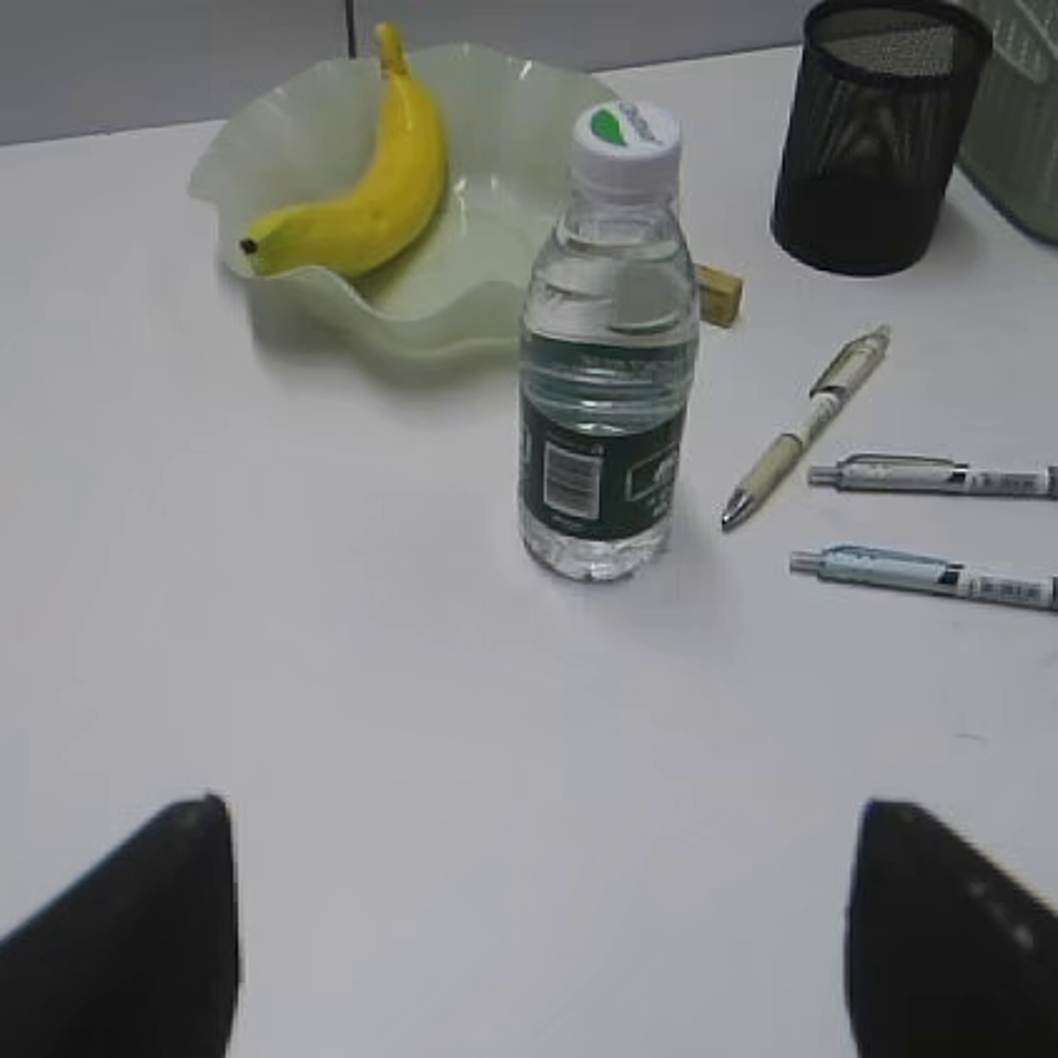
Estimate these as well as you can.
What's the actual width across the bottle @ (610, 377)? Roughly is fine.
Approximately 2 inches.
